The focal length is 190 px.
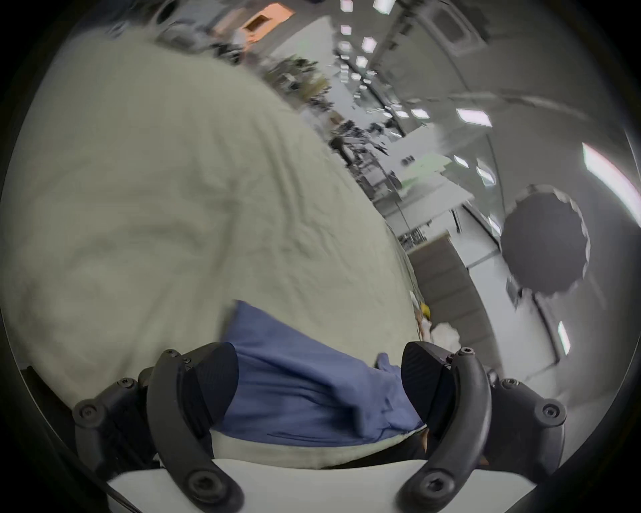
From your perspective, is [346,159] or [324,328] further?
[346,159]

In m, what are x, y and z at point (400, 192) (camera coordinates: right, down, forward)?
(1.663, -1.356, 3.624)

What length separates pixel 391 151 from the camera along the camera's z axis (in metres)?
5.075

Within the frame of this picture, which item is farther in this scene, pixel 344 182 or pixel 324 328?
pixel 344 182

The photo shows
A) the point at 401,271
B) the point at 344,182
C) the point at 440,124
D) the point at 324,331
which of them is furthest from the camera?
the point at 440,124

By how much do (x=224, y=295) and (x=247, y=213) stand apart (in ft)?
0.360

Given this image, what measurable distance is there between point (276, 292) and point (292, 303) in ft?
0.083

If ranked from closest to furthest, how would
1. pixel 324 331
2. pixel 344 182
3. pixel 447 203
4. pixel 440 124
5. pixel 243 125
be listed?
pixel 324 331, pixel 243 125, pixel 344 182, pixel 447 203, pixel 440 124

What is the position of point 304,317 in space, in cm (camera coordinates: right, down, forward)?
(-1.9, 7.2, 21.7)

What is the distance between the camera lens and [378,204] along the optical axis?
4.333 meters

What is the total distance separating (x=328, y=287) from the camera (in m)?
0.287

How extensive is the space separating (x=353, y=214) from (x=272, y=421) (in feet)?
1.929

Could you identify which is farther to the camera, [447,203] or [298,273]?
[447,203]

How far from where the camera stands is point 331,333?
24.3 cm

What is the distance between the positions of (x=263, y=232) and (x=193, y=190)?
97mm

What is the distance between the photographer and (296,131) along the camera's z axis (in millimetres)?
581

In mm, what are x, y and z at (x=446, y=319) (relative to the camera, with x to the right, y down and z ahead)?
(701, 349, 876)

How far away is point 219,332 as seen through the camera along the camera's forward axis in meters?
0.128

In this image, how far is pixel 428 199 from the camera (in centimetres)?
304.8

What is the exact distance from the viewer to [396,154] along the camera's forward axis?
5087 mm

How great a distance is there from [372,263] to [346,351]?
33.1 cm

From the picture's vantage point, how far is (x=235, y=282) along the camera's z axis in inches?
6.40

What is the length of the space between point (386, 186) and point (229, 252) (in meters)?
4.766
